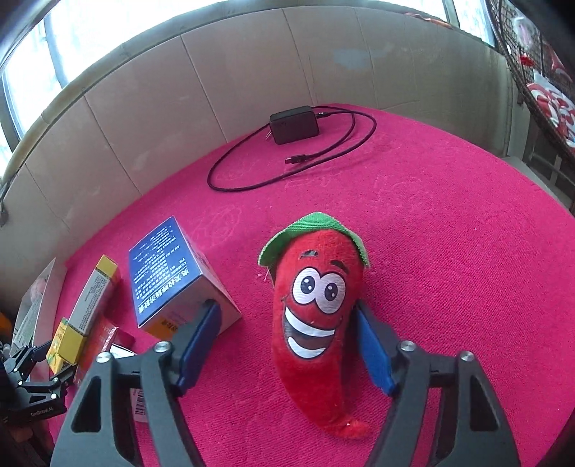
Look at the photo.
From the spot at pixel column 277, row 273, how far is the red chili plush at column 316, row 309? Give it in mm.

Around 31 millimetres

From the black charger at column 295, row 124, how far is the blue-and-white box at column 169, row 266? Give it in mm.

Around 260 millimetres

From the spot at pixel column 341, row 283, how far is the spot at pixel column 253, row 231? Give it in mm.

Around 117 millimetres

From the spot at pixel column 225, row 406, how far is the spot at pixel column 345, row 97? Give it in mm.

Around 570 millimetres

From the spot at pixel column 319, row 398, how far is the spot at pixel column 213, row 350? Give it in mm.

Around 81 millimetres

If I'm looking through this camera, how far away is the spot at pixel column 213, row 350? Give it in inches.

Around 5.2 inches

